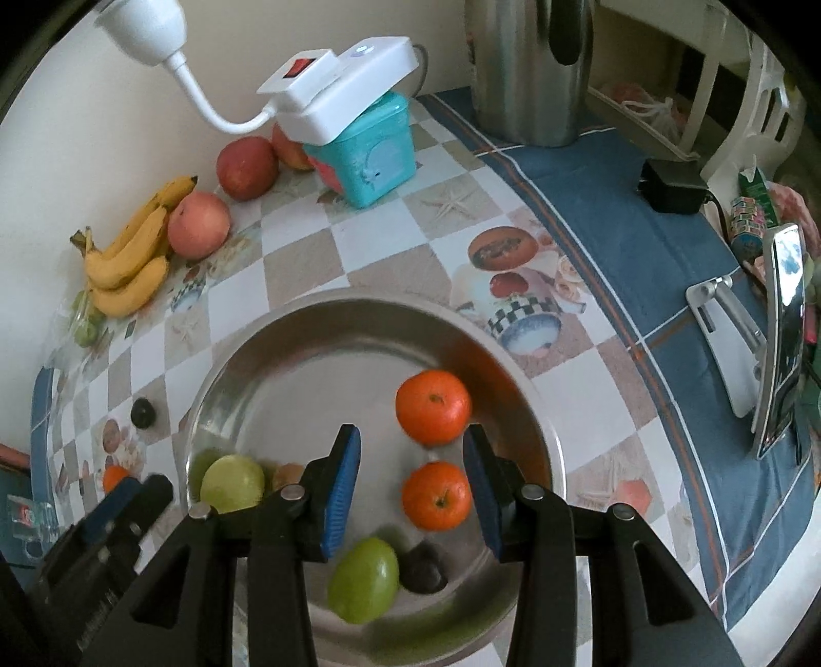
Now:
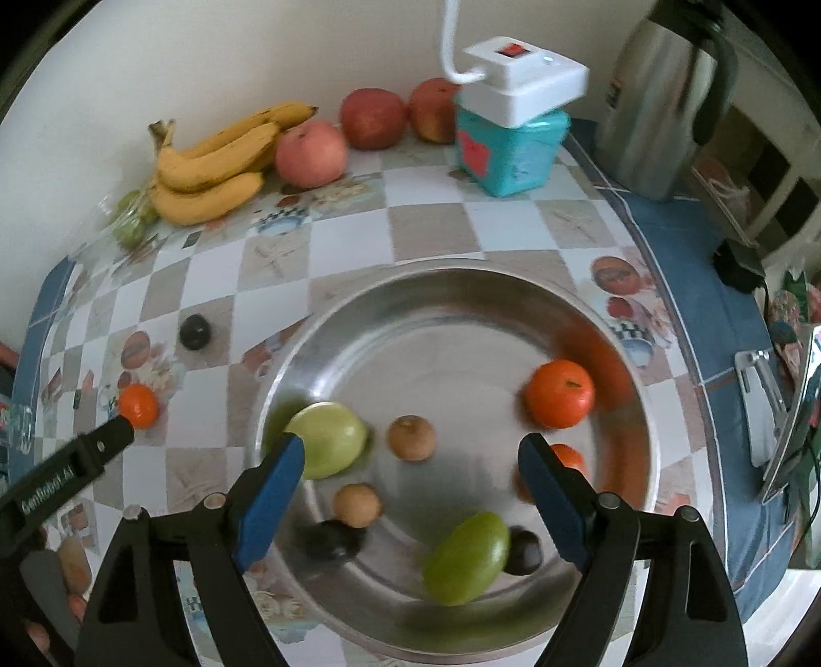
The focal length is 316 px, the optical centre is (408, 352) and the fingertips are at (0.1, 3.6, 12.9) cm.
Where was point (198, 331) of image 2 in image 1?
[143, 412]
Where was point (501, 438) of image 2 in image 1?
[386, 462]
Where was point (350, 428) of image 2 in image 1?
[245, 478]
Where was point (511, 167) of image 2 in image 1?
[359, 175]
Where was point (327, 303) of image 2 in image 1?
[214, 370]
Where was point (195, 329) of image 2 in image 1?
[140, 411]
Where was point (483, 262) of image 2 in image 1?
[333, 291]
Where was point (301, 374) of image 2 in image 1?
[209, 435]
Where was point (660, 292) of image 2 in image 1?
[564, 249]
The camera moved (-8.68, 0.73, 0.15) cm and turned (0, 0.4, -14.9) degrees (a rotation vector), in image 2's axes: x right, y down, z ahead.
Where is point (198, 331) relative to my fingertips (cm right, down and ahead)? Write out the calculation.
Match in image 1: (143, 412)
Lens distortion: too large to triangulate
Estimated depth ~ 20.1 cm
Right of the camera ~ -16.0 cm
Down from the camera ~ -1.6 cm
Offset = (right, down, depth) - fingertips = (-16.0, -1.6, 20.1) - (0.1, 3.6, 12.9) = (-16.1, -5.2, 7.2) cm
Between the fingers? no
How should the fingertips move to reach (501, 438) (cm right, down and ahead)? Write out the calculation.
Match in image 1: (386, 462)
Lens distortion: small
Without the rotation = (386, 462) rotated by (0, -0.4, 14.9) degrees = (356, 452)
Disparity in x = 356 - 501 = -145 px
Pixels from centre = 356 - 408 = -52 px
Depth = (focal length * move right - pixels from centre * move ahead) / disparity = (316 * (-8.68) - (-52) * 0.15) / (-145) = (-2742.88 - (-7.8)) / (-145) = -2735.08 / (-145) = 18.9 cm
Right of the camera ~ 5.8 cm
Down from the camera ~ 5.4 cm
Offset = (right, down, depth) - fingertips = (5.8, 5.4, 18.9) - (0.1, 3.6, 12.9) = (5.7, 1.8, 6.0) cm
Between the fingers? no
